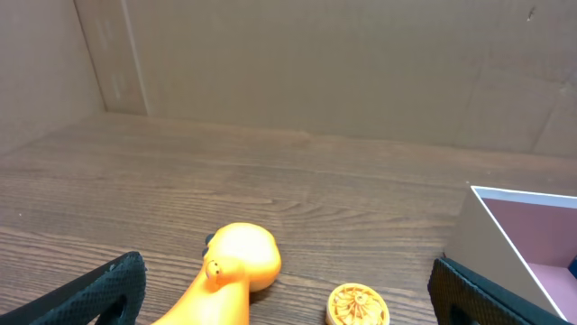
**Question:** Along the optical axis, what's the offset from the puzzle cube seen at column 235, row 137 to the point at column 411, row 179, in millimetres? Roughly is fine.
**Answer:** No puzzle cube in view

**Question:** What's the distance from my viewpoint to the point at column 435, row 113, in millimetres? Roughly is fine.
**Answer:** 559

